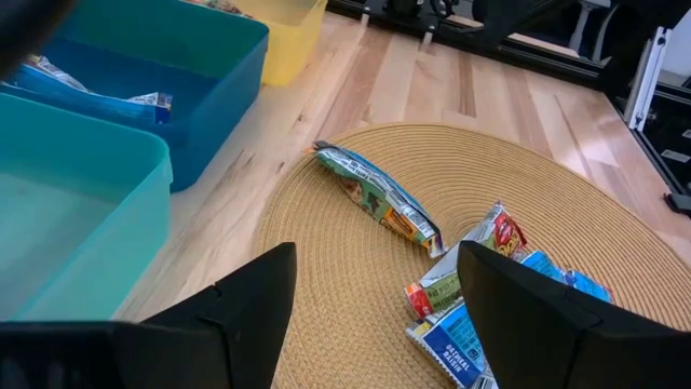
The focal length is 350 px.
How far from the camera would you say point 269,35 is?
32.3cm

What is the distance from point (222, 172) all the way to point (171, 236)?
70mm

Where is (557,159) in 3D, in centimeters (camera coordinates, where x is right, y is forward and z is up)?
(24.1, 40.0, 4.5)

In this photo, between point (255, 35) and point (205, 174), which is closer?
point (205, 174)

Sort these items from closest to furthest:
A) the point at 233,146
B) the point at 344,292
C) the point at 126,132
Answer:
the point at 126,132, the point at 344,292, the point at 233,146

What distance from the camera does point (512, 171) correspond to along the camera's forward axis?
1.188 feet

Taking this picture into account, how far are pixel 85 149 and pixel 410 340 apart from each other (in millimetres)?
231

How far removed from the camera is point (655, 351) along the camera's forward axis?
0.046 meters

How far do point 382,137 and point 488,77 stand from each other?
0.880 feet

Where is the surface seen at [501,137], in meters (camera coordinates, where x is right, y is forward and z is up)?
(0.178, 0.405, 0.070)

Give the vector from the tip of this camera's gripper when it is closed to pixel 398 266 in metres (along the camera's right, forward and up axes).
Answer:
(0.026, 0.142, -0.030)

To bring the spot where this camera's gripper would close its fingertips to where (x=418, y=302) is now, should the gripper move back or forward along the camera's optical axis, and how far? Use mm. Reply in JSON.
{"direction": "forward", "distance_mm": 101}

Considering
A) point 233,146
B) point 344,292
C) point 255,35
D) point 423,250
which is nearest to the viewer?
point 344,292

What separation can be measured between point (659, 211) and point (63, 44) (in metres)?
0.649

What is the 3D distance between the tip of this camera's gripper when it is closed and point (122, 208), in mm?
129

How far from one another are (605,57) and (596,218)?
40.8 centimetres

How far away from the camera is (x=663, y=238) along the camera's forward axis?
0.336 meters

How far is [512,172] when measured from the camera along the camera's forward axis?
36.1cm

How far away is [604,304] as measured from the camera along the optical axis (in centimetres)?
6.6

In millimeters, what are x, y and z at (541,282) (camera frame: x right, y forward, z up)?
(42, 76, -18)

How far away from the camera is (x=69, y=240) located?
214 mm

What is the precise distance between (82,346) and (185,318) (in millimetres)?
27

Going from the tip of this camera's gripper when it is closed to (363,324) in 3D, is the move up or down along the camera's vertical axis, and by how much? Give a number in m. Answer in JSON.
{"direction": "down", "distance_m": 0.059}

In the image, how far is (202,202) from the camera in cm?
25.7

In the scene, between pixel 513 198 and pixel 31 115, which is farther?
pixel 513 198

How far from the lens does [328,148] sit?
0.943 ft

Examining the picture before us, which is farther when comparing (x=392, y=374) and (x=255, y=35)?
(x=255, y=35)
